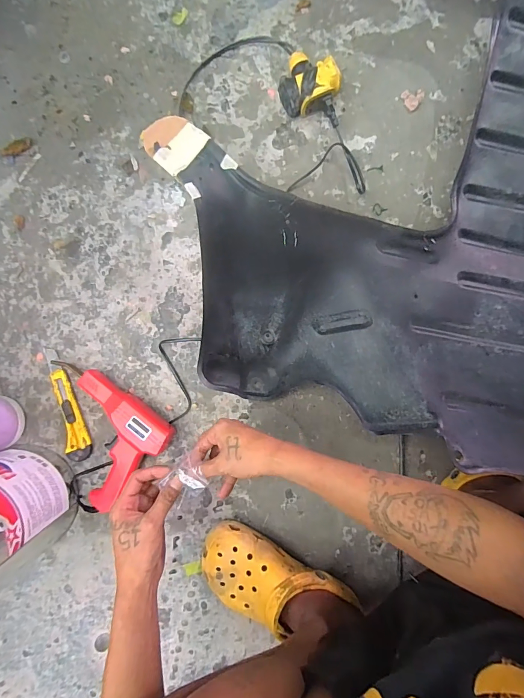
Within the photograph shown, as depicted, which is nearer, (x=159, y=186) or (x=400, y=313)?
(x=400, y=313)

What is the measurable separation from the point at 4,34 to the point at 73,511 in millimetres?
776

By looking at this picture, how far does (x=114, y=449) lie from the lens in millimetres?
527

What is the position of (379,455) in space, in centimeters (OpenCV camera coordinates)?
(18.9, 17.1, 57.3)

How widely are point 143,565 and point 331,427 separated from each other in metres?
0.322

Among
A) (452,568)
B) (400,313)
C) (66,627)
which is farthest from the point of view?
(66,627)

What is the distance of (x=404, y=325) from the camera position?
1.570 feet

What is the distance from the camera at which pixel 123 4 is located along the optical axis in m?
0.584

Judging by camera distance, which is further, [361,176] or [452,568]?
[361,176]

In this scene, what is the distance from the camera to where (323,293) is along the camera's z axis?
1.632 ft

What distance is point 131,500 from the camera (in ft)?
1.485

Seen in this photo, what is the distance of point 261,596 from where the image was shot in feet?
1.651

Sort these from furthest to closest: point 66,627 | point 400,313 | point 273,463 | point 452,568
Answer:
point 66,627 > point 400,313 > point 273,463 > point 452,568

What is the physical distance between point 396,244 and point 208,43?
454 millimetres

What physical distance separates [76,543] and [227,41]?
833mm

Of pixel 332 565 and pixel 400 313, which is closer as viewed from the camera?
pixel 400 313

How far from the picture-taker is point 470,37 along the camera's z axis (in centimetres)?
57.9

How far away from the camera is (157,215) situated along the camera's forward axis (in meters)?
0.577

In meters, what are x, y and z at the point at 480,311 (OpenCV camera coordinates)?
(0.299, -0.051, 0.489)

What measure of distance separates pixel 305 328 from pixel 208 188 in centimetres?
23.3

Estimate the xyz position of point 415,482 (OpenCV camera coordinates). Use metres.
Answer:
(0.145, 0.126, 0.336)

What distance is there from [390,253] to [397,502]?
1.027 feet

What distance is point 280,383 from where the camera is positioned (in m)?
0.563
